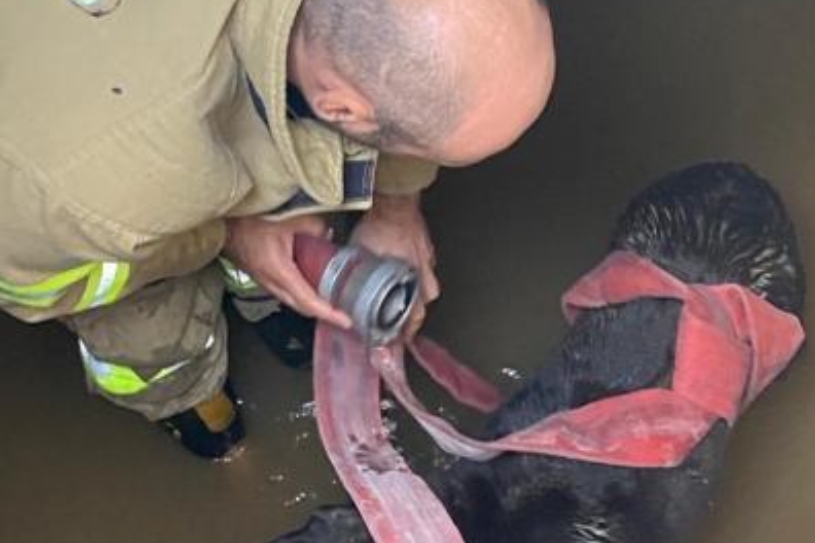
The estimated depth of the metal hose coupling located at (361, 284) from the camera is 5 feet.
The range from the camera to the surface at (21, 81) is 5 feet.
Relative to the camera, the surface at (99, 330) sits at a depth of 5 feet.
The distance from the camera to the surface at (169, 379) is 6 feet.
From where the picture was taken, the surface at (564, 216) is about 6 feet away.
